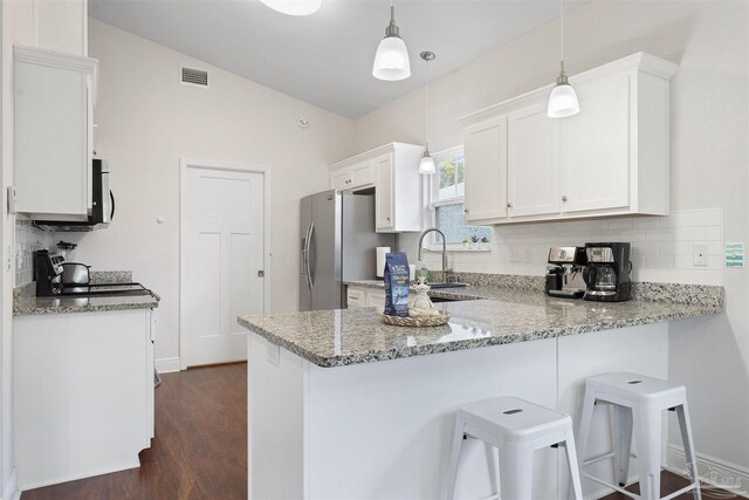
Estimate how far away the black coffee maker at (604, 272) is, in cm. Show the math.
Endpoints: (607, 242), (607, 301)
Physical size ≈ 32.4 cm
Size in pixels = 301 − 242 = 59 px
Focal length ≈ 470 px
Depth = focal length × physical size / size in pixels = 470 × 32.4 / 59 = 258.1 cm
